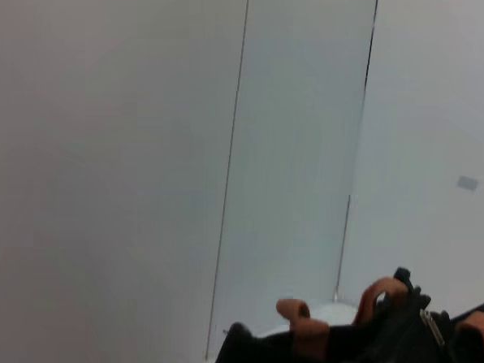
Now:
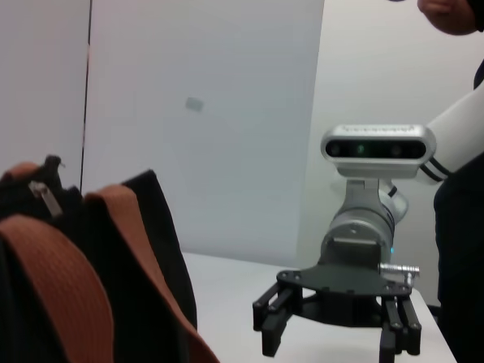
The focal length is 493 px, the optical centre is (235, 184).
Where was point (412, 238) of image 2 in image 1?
out of view
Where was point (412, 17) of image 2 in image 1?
out of view
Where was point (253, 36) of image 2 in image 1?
out of view
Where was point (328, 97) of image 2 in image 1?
out of view
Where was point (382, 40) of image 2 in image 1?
out of view
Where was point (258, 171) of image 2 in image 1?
out of view
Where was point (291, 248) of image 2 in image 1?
out of view
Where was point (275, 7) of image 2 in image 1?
out of view
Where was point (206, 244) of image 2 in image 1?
out of view
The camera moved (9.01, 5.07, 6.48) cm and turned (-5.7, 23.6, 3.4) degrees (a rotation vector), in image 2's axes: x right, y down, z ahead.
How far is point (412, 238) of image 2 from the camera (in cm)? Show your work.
In image 1: out of view, so can't triangulate
Depth ≈ 66.8 cm
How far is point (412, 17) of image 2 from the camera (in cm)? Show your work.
In image 1: out of view, so can't triangulate
Depth ≈ 65.0 cm
